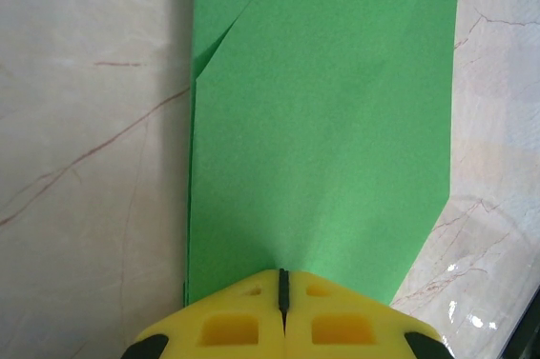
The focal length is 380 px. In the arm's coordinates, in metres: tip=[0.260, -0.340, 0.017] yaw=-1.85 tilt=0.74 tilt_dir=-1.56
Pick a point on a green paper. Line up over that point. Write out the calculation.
Green paper: at (321, 165)
Spot straight below the gripper: (275, 287)
Error right in the image: about 0.013 m
Error up in the image: about 0.031 m
Image right, in the arm's axes = (cos(yaw), sin(yaw)) = (cos(-1.85), sin(-1.85)) = (-0.276, -0.961)
Image up, in the arm's axes = (-sin(yaw), cos(yaw)) = (0.961, -0.276)
Move = error right * image right + error up * image up = 0.013 * (-0.276, -0.961) + 0.031 * (0.961, -0.276) = (0.026, -0.021) m
Target = tip + move = (0.260, -0.340) + (0.026, -0.021) = (0.286, -0.361) m
Length of the move = sqrt(0.026^2 + (-0.021)^2) = 0.033 m
Lined up already (within 0.02 m)? 0.033 >= 0.02, so no
